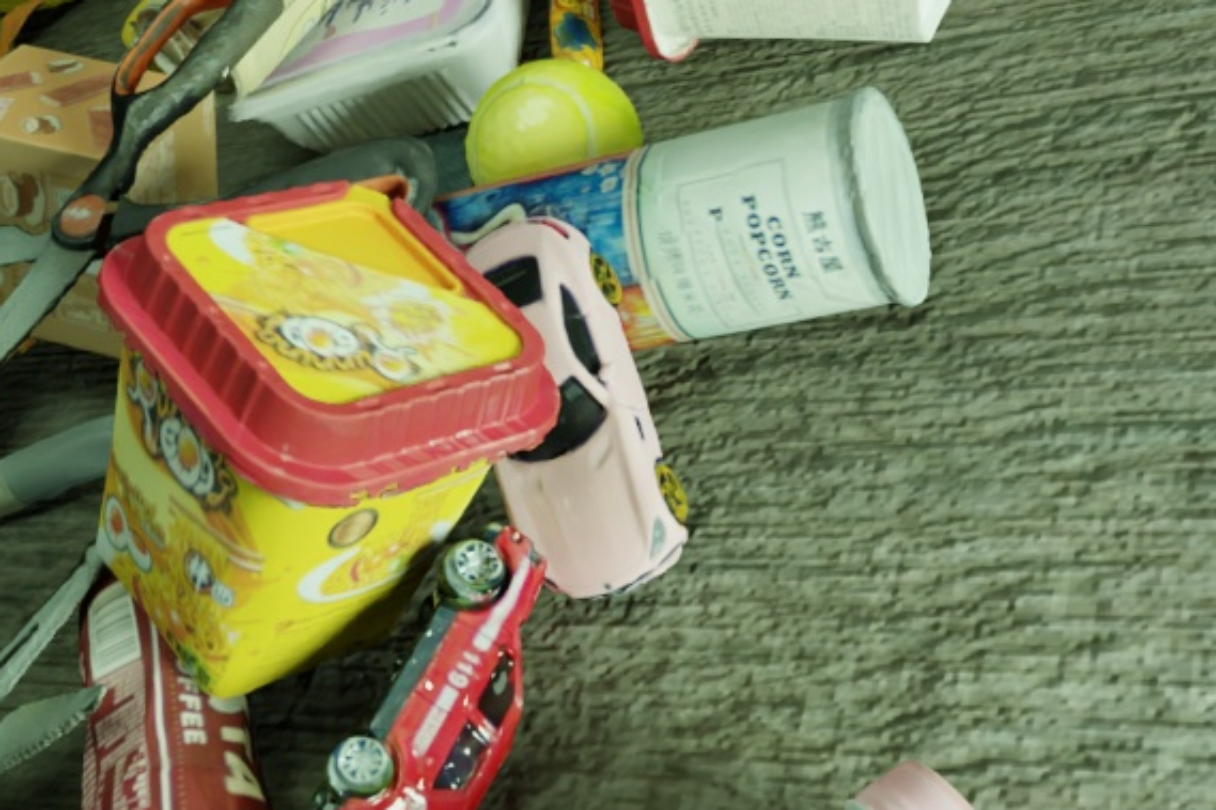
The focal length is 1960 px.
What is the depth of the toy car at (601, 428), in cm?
61.1
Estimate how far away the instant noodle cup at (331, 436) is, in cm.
59.4
